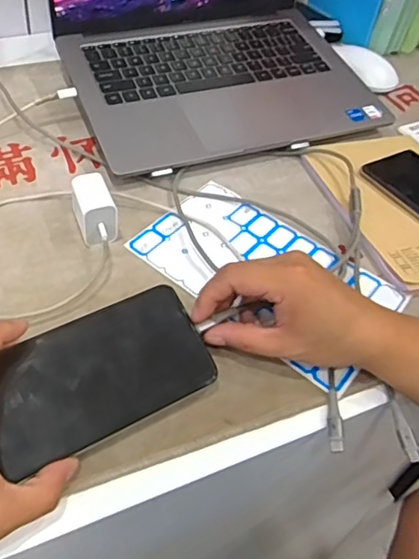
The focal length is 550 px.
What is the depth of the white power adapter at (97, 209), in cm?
44.8
